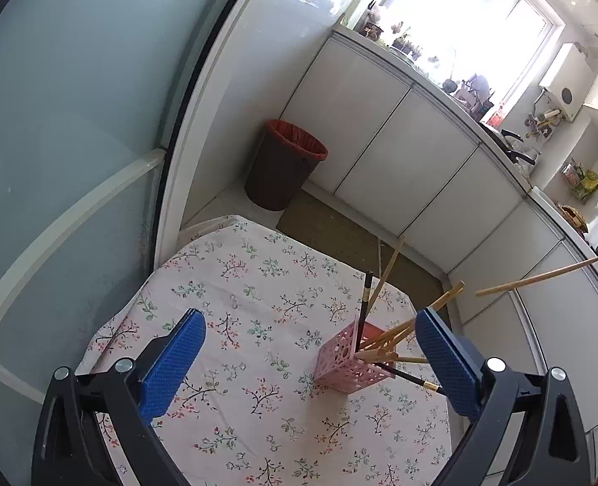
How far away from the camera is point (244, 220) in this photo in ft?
1.692

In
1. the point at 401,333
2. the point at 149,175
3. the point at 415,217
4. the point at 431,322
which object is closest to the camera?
the point at 431,322

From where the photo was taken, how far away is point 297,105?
1026mm

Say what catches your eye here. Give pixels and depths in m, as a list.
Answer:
- red-lined bin (285,164): 0.900 m
- flowered tablecloth (245,301): 0.399 m
- pink basket (350,361): 0.297 m

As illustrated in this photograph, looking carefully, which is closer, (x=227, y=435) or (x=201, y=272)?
(x=227, y=435)

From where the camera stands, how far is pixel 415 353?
49.2 cm

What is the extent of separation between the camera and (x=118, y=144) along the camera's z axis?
170 millimetres

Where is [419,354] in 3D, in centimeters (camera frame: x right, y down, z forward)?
(26.7, 25.0, 49.6)

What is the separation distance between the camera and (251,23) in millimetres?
192

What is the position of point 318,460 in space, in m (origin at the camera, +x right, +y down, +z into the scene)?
(0.022, 0.295, 0.258)

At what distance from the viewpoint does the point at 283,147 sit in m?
0.854

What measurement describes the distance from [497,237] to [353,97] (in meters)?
0.991

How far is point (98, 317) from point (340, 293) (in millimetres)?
426

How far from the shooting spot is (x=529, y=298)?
27.58 inches

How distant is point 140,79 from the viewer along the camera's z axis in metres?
0.144

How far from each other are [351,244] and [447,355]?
1.118 metres

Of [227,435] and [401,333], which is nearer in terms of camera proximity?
[227,435]

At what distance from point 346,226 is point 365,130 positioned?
1.560ft
